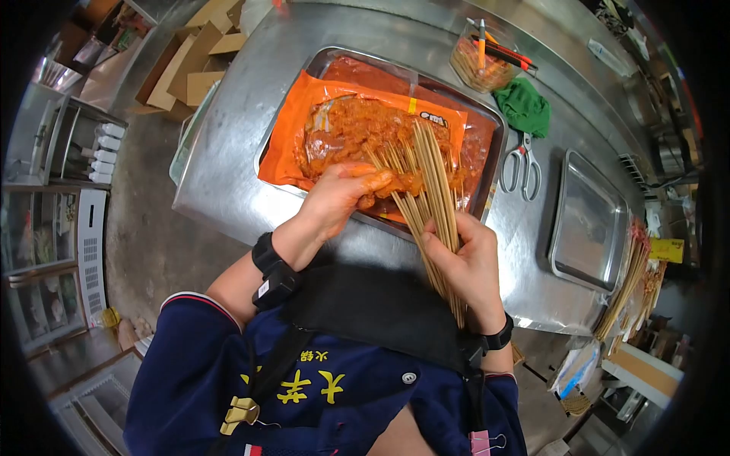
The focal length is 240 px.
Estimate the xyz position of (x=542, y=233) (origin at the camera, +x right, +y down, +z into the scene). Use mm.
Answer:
(397, 18, 387)

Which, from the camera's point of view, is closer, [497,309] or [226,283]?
[497,309]

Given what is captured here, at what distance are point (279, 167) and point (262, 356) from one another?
10.91 inches

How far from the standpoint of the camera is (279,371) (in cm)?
14.5

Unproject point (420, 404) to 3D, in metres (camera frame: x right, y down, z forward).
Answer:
(0.047, 0.134, 0.133)

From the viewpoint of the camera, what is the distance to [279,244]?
0.841 feet

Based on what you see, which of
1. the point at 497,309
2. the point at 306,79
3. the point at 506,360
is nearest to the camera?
the point at 497,309

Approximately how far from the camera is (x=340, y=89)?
354 mm

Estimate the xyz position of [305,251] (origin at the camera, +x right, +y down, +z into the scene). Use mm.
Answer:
(-61, 31, 271)

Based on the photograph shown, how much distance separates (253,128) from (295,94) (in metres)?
0.11

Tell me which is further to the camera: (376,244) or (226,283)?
(376,244)

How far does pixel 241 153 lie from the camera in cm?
39.2

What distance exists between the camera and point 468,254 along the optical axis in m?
0.22

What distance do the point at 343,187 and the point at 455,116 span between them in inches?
9.72

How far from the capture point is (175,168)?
61.4 centimetres

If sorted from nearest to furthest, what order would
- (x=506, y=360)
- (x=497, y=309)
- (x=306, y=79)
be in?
(x=497, y=309) < (x=506, y=360) < (x=306, y=79)

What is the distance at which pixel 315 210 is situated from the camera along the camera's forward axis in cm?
24.8

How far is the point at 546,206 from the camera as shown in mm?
389

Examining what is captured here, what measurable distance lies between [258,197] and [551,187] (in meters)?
0.62

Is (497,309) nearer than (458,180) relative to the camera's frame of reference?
Yes

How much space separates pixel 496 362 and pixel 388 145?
366 millimetres

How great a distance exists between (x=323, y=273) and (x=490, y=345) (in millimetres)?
232

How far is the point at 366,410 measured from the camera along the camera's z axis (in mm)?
105
